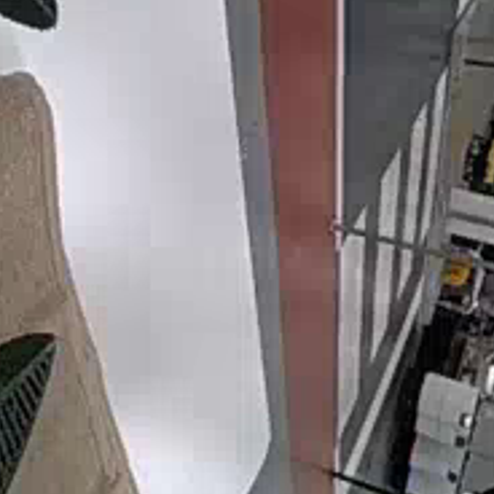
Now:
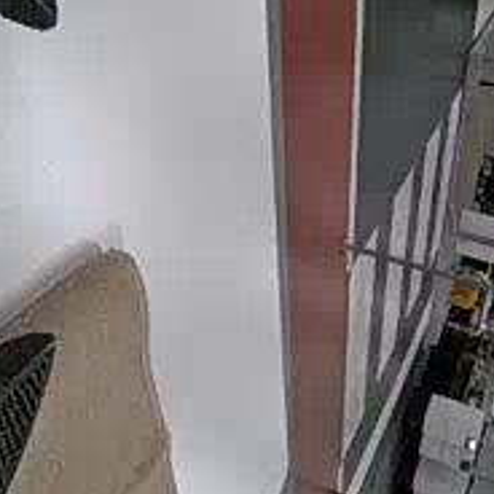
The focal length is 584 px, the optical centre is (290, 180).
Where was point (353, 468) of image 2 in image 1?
[349, 448]
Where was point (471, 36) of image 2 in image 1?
[454, 16]
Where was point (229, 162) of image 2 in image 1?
[189, 122]
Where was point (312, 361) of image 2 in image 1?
[305, 342]
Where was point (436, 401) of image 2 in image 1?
[430, 380]
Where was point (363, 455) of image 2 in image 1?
[359, 435]
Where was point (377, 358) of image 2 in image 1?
[370, 339]
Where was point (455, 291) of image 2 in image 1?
[446, 270]
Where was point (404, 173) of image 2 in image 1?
[390, 154]
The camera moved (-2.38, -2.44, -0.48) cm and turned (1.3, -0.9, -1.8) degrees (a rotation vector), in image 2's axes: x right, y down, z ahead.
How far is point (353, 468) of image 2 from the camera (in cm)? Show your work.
Match in image 1: (349, 448)
Lens distortion: small
Without the rotation = (349, 448) rotated by (-1.3, 0.9, 1.8) degrees = (350, 467)
Shift in x = 350 - 353 = -3 px, too small to triangulate
Estimated depth ~ 543.6 cm
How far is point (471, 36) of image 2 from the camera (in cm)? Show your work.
Match in image 1: (454, 16)
Lens distortion: small
Without the rotation = (454, 16) rotated by (-1.3, 0.9, 1.8) degrees = (468, 35)
Shift in x = 468 - 471 = -3 px, too small to triangulate
Estimated depth ~ 595.6 cm
